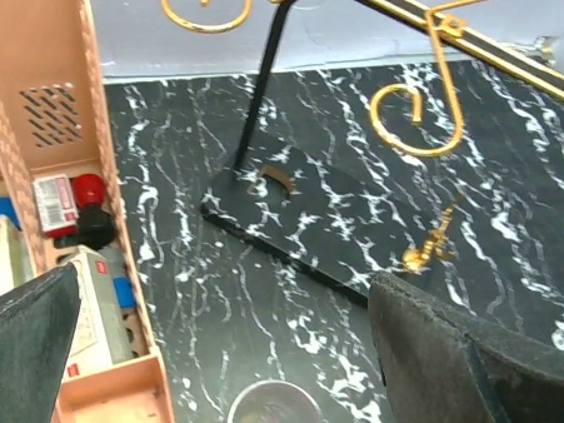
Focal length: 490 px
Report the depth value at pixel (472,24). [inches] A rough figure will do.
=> About 32 in.
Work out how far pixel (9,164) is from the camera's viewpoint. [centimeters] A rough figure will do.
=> About 37 cm.
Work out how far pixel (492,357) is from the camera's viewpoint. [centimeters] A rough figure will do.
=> About 8 cm.
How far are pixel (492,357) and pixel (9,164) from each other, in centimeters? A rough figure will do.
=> About 39 cm.
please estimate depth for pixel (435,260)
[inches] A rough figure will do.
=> About 23 in.
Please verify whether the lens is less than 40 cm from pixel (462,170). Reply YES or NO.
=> NO.
